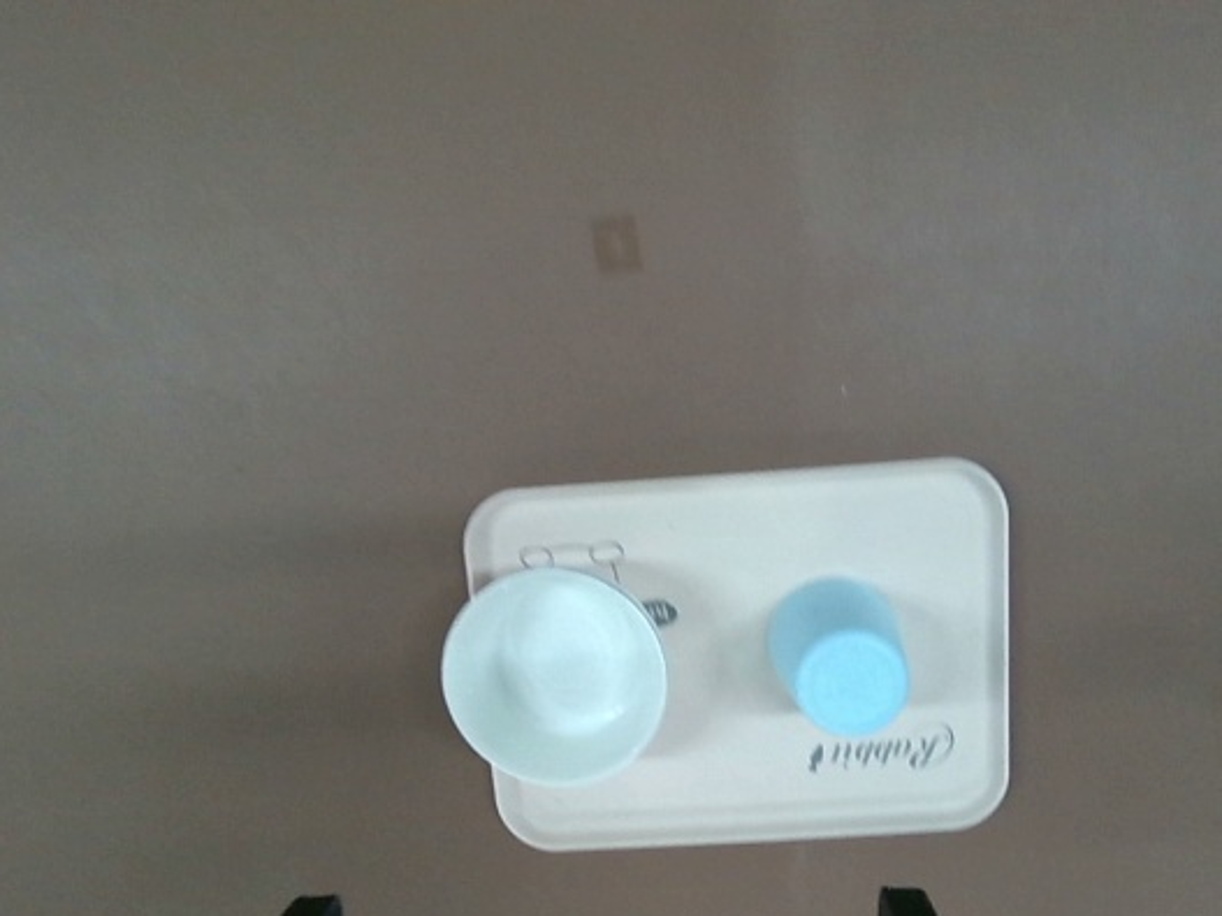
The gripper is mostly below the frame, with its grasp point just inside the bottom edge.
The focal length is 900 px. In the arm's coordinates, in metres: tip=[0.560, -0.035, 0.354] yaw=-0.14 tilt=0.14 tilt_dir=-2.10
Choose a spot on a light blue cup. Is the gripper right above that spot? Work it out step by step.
Light blue cup: at (838, 655)
Spot straight below the gripper: (687, 541)
Error right in the image ≈ 0.075 m
Error up in the image ≈ -0.041 m
Image right, in the arm's axes = (cos(yaw), sin(yaw)) = (cos(-0.14), sin(-0.14)) = (0.990, -0.140)
Image up, in the arm's axes = (-sin(yaw), cos(yaw)) = (0.140, 0.990)
Move = error right × image right + error up × image up = 0.075 × (0.990, -0.140) + (-0.041) × (0.140, 0.990) = (0.069, -0.051) m
Target = tip + move = (0.560, -0.035) + (0.069, -0.051) = (0.629, -0.086) m
Length of the move = √(0.069² + (-0.051)²) = 0.086 m
Lined up (within 0.02 m)? 0.086 ≥ 0.02, so no
